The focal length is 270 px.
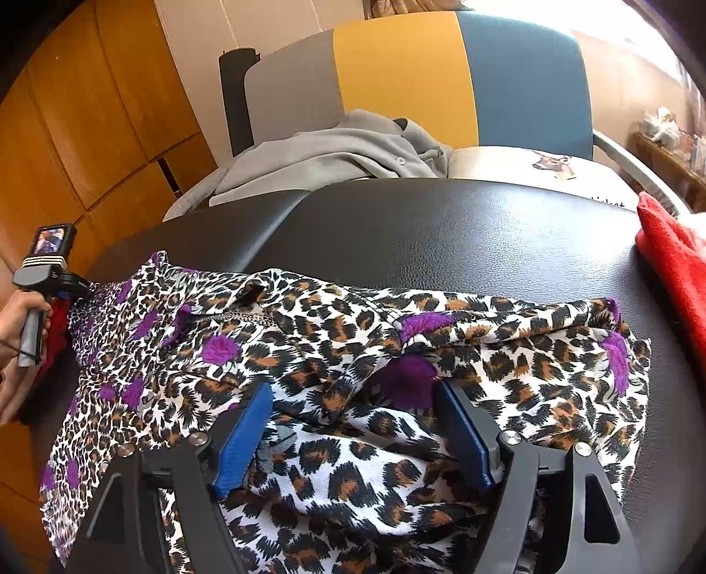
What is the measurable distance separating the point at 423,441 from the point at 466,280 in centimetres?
15.6

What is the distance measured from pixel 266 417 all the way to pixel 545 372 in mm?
129

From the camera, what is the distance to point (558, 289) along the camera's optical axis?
0.595ft

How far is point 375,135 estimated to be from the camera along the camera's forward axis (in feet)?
2.084

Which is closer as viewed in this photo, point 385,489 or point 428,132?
point 385,489

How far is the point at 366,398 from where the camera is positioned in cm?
12.1

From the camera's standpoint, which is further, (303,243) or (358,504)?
(303,243)

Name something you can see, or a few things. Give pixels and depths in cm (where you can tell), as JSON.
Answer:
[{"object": "grey garment", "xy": [331, 155]}, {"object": "chair", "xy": [397, 71], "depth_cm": 59.6}]

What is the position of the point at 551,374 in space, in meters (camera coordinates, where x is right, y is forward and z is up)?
(0.096, 0.102, -0.034)

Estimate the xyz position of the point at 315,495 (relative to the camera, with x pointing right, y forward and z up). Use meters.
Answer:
(-0.013, 0.083, -0.072)

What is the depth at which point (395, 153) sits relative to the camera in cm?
64.0

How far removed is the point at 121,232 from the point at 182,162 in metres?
0.464

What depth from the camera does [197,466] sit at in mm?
57

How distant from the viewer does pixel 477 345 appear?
0.119 metres

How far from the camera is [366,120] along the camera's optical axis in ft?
2.220

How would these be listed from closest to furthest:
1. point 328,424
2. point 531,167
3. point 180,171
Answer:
point 328,424
point 531,167
point 180,171

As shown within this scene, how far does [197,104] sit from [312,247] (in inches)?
53.97

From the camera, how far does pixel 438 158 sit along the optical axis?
0.666 metres
